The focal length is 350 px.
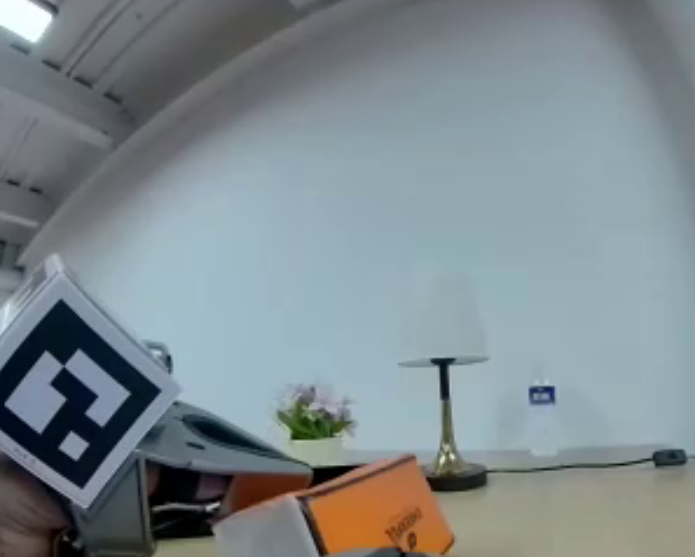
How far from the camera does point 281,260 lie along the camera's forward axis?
1.266 metres

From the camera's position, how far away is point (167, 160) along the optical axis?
1.880 m

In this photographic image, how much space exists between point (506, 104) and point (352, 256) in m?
0.687

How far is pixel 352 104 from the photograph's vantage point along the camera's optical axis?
4.438 feet

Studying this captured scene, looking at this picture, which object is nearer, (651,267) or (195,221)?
(651,267)

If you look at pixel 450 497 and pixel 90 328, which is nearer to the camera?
pixel 90 328

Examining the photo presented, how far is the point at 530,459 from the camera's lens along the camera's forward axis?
0.597m

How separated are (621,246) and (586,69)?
63.1 centimetres

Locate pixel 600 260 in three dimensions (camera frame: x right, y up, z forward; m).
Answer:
(0.636, 0.078, 0.782)

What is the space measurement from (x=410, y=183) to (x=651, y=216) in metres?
0.699

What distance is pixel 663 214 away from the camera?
73.2cm

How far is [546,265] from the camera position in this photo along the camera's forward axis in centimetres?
84.8

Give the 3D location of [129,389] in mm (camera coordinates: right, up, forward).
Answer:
(-84, -37, 123)

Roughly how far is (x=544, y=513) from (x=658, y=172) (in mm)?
973

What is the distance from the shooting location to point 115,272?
1.853m

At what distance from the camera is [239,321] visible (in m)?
1.284

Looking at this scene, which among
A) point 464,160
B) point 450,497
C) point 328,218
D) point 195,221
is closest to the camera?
point 450,497

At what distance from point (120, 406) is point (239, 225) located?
1366mm

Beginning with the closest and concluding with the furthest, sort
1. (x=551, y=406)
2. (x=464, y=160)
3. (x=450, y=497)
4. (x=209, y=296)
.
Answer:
(x=450, y=497)
(x=551, y=406)
(x=464, y=160)
(x=209, y=296)

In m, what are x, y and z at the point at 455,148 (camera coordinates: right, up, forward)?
(0.318, 0.415, 1.085)

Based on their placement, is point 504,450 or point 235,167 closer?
point 504,450

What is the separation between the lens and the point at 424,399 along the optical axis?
2.945 ft

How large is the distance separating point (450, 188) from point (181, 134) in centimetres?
153.7
